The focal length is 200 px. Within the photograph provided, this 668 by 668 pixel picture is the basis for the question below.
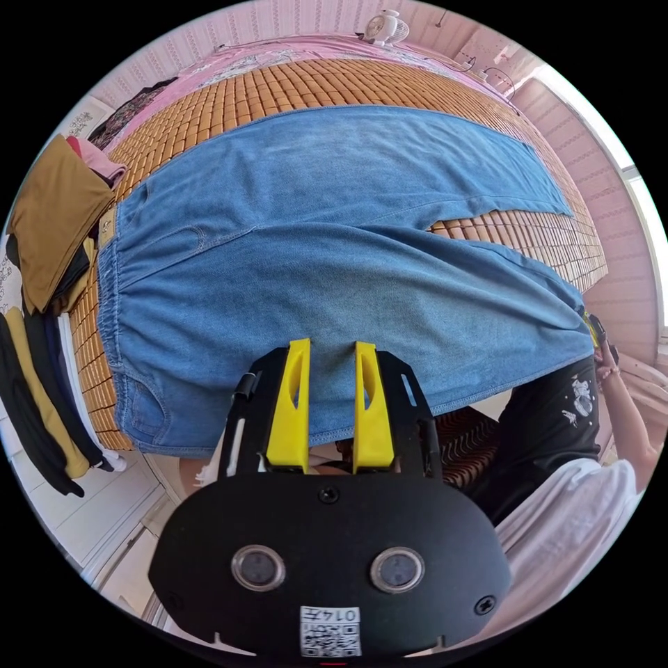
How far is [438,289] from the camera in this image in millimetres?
167

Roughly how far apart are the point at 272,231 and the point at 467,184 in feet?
0.828

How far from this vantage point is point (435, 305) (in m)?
0.167

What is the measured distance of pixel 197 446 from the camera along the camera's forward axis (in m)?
0.150

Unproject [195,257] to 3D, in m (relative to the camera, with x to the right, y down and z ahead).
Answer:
(-0.134, -0.078, 0.147)

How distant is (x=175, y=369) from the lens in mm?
140

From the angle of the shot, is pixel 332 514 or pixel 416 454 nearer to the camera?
pixel 332 514

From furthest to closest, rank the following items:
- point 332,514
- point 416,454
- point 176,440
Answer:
point 176,440, point 416,454, point 332,514

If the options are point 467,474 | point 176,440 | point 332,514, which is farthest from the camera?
point 467,474

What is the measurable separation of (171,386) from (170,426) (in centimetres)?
4.6

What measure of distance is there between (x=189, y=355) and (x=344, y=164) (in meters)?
0.248

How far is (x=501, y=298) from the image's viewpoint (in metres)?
0.177

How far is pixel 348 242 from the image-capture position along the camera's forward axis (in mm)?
156

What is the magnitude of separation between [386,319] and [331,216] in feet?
0.348

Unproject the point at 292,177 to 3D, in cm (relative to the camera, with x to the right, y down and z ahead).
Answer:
(-4.5, -16.6, 15.6)

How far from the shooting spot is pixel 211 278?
0.149 meters

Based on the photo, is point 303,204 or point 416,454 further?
point 303,204

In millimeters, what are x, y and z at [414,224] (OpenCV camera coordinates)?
(77, -114, 165)

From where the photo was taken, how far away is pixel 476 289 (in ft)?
0.569

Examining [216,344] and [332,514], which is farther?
[216,344]

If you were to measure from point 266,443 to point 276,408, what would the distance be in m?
0.016

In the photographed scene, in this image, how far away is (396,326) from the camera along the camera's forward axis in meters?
0.165

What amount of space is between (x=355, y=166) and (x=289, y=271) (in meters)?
0.144
